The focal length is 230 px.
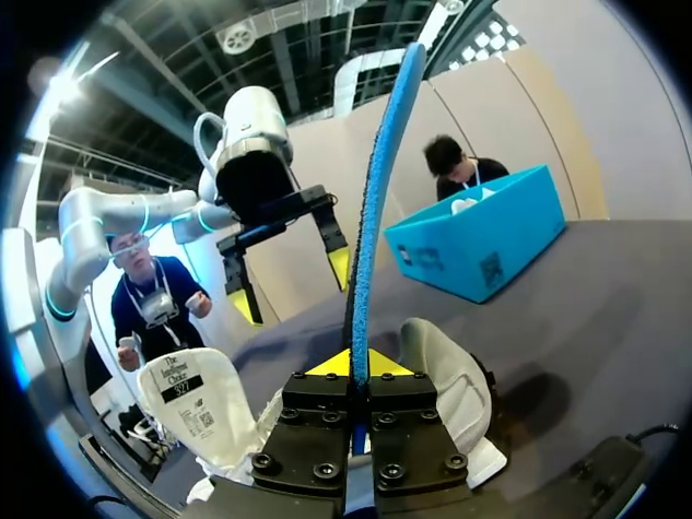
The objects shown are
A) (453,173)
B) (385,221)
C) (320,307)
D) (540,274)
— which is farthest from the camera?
(385,221)

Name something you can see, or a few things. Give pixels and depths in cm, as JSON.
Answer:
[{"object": "shoe", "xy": [446, 382], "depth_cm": 10.1}]

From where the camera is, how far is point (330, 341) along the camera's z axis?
1.535 ft

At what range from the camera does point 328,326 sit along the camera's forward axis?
56.7 centimetres

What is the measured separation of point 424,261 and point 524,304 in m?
0.232

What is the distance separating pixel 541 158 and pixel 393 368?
2.243m

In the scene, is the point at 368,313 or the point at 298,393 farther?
the point at 368,313

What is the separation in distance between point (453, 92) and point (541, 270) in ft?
6.445

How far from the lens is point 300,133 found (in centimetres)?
157.4

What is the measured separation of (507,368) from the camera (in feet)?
0.539

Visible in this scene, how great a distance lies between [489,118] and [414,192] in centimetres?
98.5

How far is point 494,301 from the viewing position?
28.3cm

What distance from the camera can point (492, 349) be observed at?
204 millimetres

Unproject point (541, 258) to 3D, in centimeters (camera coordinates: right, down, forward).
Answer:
(33.7, -0.5, 29.2)

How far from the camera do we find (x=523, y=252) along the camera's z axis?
0.985 feet

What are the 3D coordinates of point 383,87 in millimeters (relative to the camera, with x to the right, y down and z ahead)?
(879, -4495, 4733)

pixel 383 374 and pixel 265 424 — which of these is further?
pixel 265 424

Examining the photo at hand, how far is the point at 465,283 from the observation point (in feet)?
1.061
